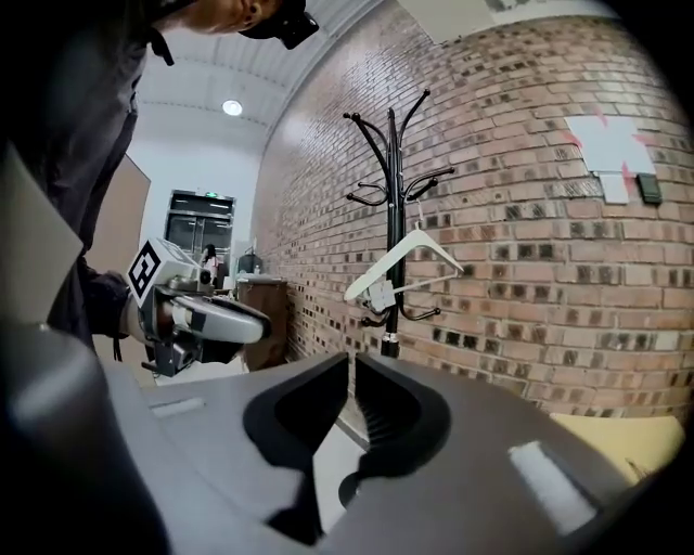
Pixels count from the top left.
The z-distance from the camera to the spot at pixel [219, 304] is 7.1 in.
For the spot at pixel [470, 203] versus the spot at pixel [273, 284], the deeper object is the spot at pixel [273, 284].
Of the spot at pixel [272, 270] and the spot at pixel [383, 278], the camera is closer to the spot at pixel [383, 278].
Depth-wise, the spot at pixel [261, 270] exceeds the spot at pixel [399, 320] by 82.2 in.
A string stretched from the spot at pixel [219, 304] to the spot at pixel [383, 278] would measure 25.7 in.
Measured in 3D, the distance from the spot at pixel [470, 203] to the spot at pixel [272, 270] is 90.5 in.
The distance of the spot at pixel [399, 320] from the spot at pixel [273, 284] is about 43.9 in.
